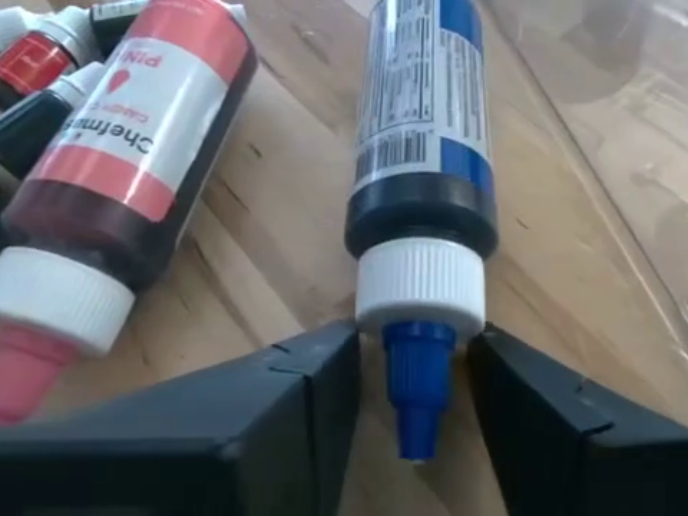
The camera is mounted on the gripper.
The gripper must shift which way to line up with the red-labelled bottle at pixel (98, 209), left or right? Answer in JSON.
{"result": "left"}
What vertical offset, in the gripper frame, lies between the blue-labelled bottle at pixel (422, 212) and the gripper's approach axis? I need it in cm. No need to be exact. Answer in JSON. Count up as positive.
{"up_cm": 3}
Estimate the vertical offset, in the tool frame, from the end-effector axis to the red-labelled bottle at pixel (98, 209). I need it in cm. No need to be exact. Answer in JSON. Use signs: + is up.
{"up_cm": 3}
